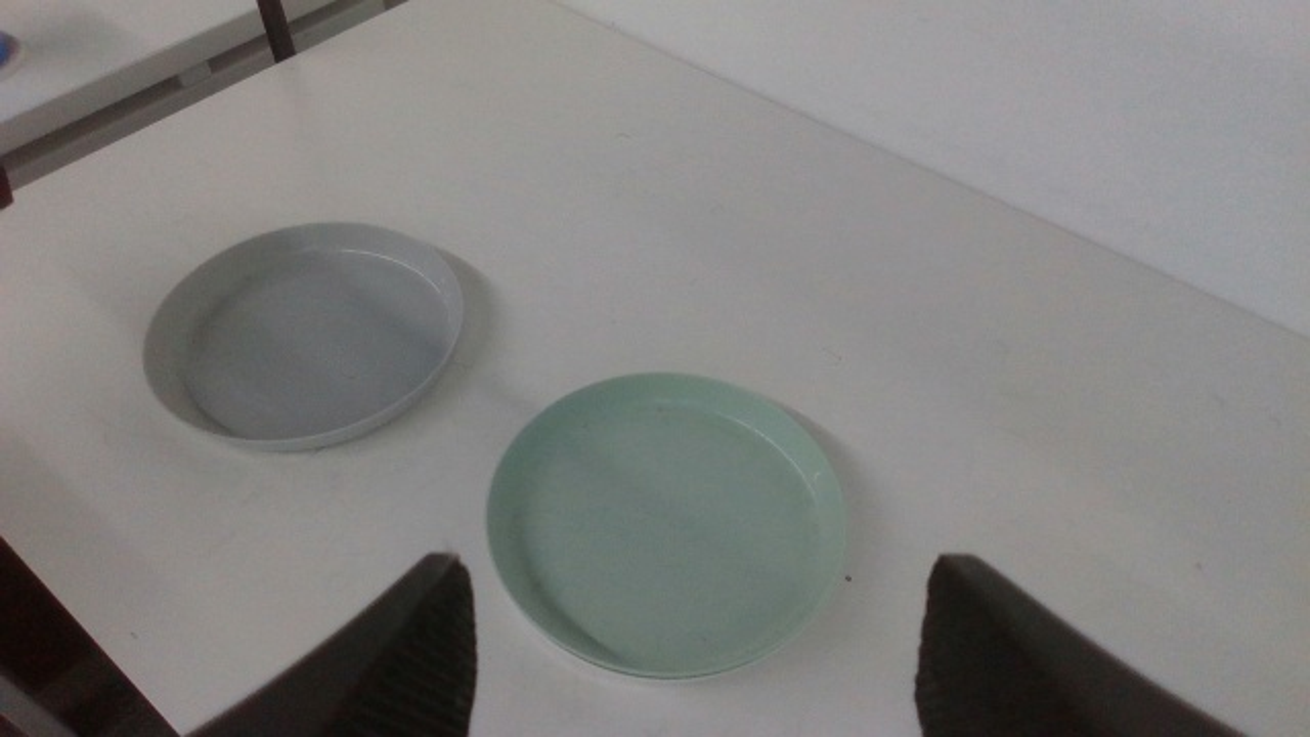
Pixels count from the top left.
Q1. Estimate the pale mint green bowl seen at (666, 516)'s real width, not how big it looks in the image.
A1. I'd say 0.185 meters.

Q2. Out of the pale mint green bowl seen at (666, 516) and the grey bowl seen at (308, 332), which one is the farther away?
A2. That would be the grey bowl.

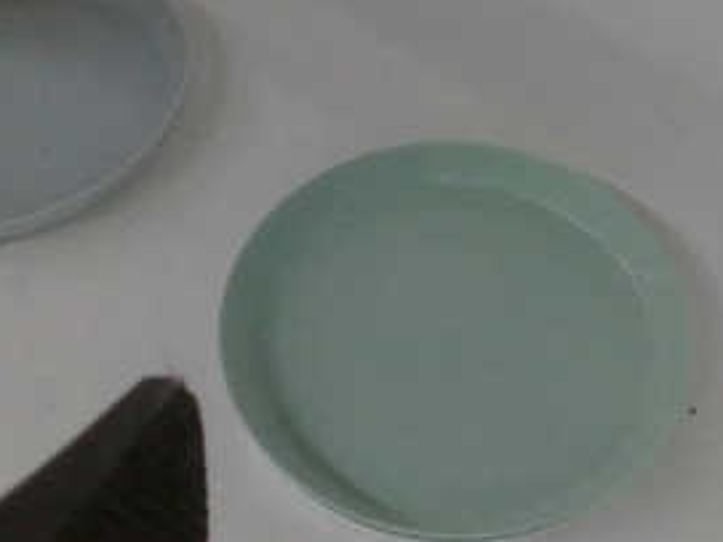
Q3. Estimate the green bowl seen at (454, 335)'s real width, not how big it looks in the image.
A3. I'd say 0.187 meters.

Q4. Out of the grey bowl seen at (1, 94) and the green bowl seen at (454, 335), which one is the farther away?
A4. That would be the grey bowl.

